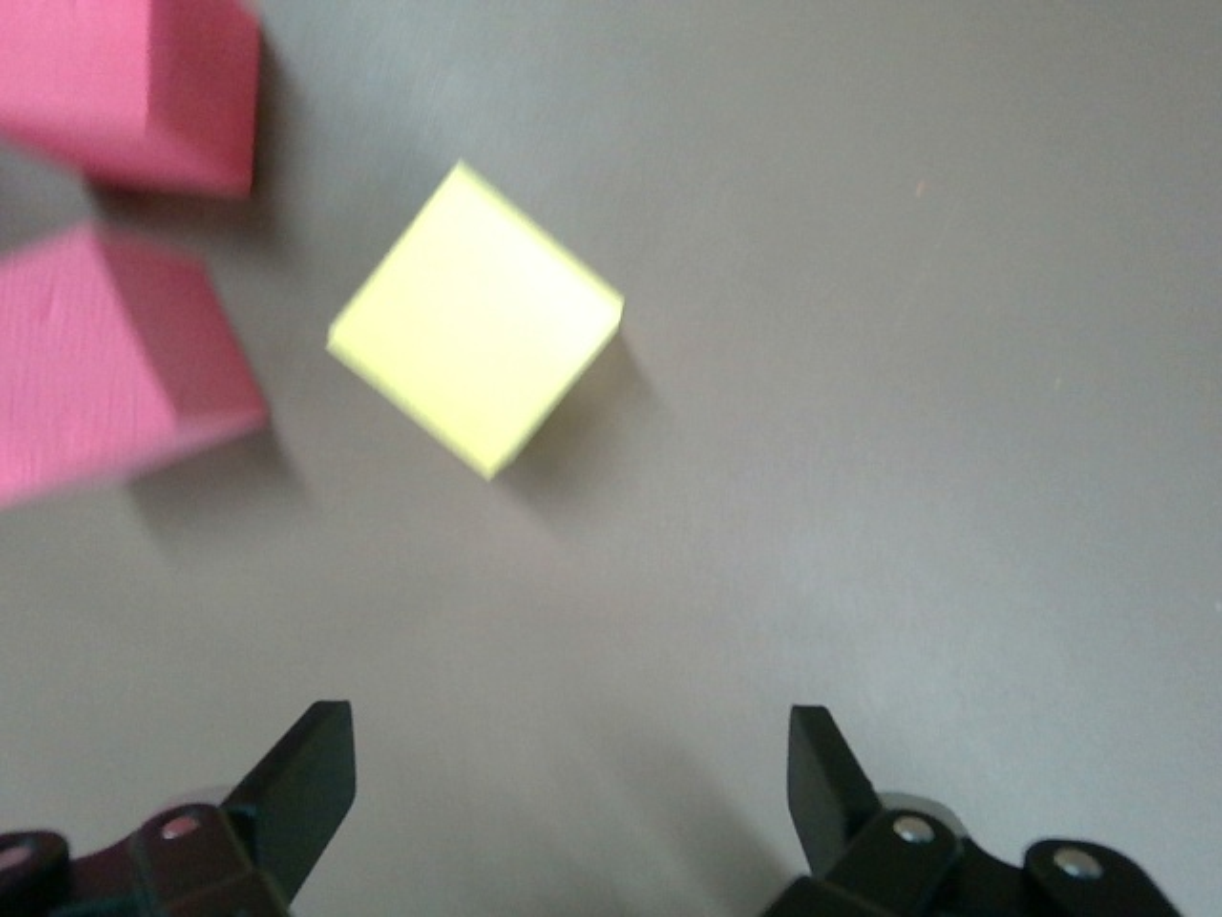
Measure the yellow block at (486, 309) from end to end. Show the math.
Real size ~ 6.3 cm
Edges: (405, 410), (546, 235)
Apparent size = sqrt((546 - 405)**2 + (410 - 235)**2) = 225 px
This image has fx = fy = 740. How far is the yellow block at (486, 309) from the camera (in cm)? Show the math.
Depth = focal length * real size / apparent size = 740 * 6.3 / 225 = 20.7 cm
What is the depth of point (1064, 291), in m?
0.271
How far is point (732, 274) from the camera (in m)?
0.267
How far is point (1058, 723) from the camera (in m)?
0.288
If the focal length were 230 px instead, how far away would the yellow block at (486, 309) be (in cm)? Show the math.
Depth = focal length * real size / apparent size = 230 * 6.3 / 225 = 6.4 cm
